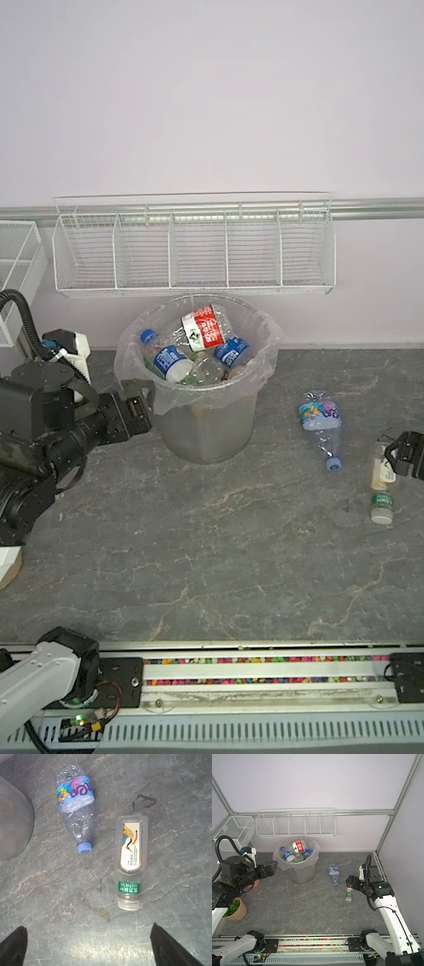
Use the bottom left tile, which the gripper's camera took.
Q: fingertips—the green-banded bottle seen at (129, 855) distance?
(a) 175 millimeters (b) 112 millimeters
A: (a) 175 millimeters
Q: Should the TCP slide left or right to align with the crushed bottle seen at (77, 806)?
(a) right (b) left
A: (b) left
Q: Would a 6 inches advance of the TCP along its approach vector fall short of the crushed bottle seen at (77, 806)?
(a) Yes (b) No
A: (a) Yes
